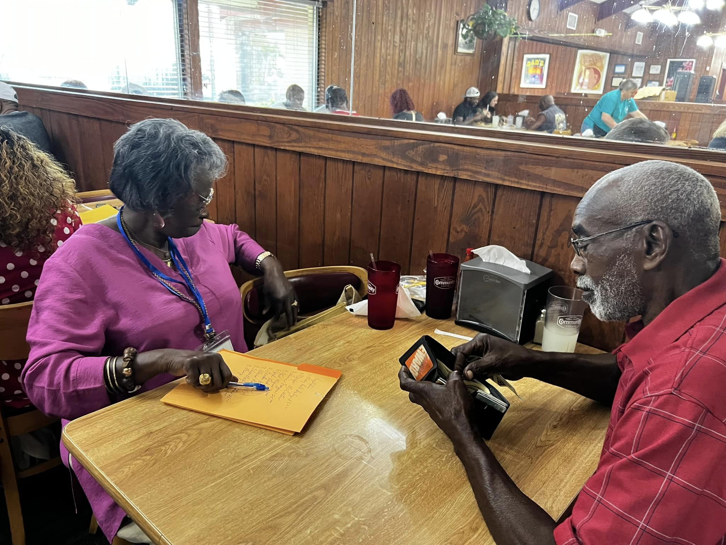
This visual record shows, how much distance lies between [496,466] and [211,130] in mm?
2281

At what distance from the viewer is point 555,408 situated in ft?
3.94

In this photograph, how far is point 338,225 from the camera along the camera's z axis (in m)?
2.24

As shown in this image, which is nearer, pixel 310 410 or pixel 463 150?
pixel 310 410

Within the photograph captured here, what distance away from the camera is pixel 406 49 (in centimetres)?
413

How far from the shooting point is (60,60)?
4.32 metres

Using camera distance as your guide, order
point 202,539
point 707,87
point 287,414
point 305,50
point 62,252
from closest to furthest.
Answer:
point 202,539 < point 287,414 < point 62,252 < point 707,87 < point 305,50

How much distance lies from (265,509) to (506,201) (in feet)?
3.93

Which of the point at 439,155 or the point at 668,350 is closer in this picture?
the point at 668,350

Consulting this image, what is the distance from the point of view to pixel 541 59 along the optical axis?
2.61 meters

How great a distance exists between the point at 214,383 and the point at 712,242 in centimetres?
101

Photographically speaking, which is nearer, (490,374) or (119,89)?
(490,374)

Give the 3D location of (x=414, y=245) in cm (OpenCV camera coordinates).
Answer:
(20, -10, 198)

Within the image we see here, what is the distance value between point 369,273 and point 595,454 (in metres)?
0.75

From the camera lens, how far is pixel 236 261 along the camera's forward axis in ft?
6.46

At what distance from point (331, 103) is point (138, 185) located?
1289mm

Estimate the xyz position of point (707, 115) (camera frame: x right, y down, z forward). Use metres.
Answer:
(1.12, -0.51, 1.69)

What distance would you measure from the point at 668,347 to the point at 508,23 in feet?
7.40

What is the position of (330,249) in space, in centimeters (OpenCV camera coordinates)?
(-15, -10, 232)

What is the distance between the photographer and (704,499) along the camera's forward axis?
670 millimetres

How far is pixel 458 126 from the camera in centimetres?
183

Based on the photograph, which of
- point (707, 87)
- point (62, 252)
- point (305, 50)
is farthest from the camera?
point (305, 50)

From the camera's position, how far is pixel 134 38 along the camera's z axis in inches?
150
